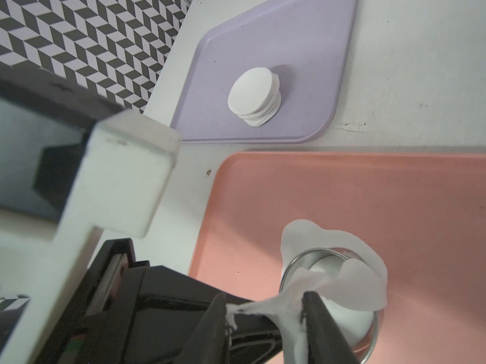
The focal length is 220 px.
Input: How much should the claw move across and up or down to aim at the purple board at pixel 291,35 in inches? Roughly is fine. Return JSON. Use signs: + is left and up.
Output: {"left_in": -2, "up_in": 4}
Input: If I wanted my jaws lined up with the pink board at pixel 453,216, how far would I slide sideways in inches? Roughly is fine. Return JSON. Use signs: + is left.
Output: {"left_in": -5}
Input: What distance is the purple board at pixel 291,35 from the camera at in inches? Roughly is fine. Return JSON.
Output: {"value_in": 12}
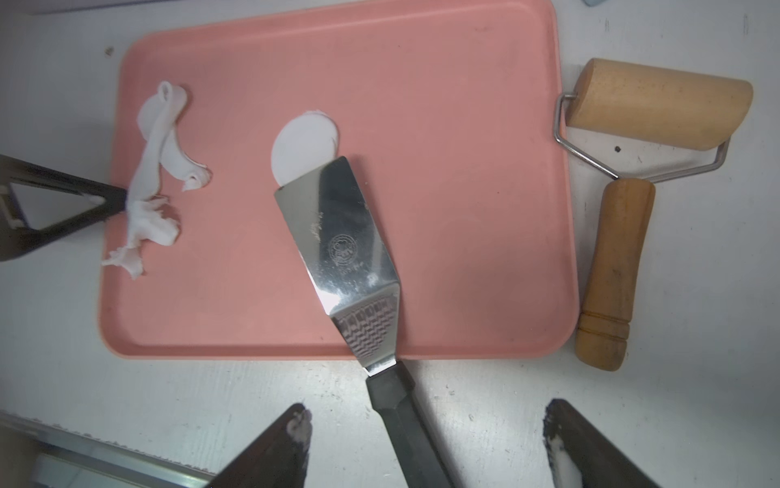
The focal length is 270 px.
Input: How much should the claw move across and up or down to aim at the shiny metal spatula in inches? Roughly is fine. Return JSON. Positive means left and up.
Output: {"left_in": 3, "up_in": 1}
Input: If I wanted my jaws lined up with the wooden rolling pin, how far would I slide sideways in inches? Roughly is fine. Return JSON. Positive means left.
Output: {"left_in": -6}
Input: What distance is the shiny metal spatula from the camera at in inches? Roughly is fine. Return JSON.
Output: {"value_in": 8}
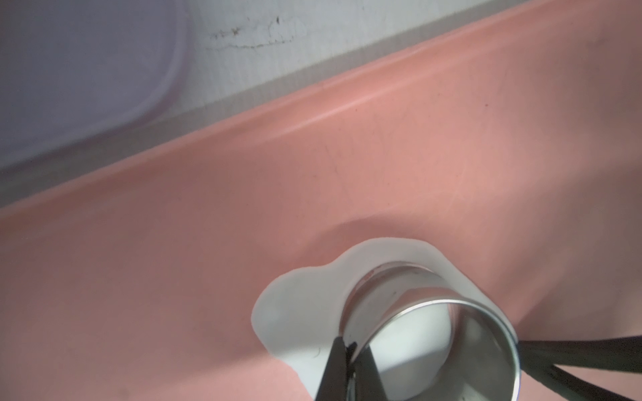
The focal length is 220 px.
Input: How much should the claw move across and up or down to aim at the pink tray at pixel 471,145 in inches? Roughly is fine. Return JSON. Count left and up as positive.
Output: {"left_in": -3, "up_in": 2}
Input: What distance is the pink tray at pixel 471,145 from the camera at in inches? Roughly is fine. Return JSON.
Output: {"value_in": 5}
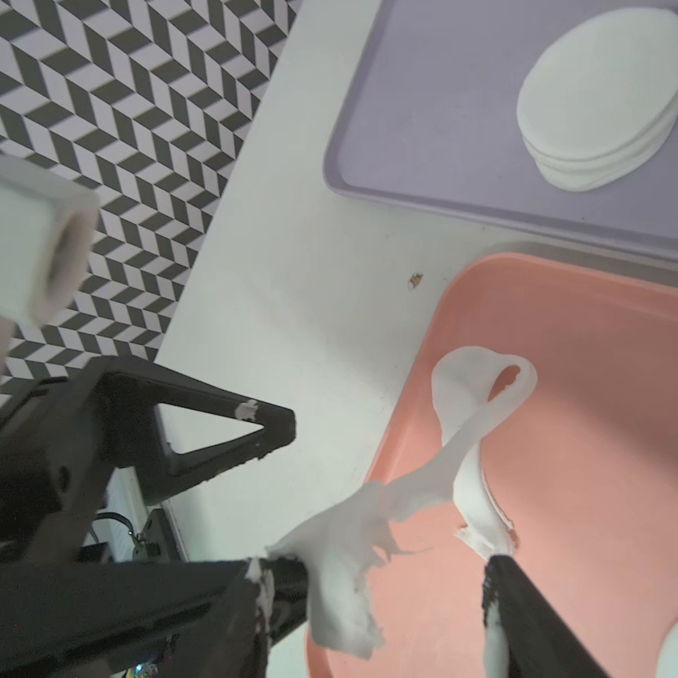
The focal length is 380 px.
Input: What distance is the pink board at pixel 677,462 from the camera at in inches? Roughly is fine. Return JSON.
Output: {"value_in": 6}
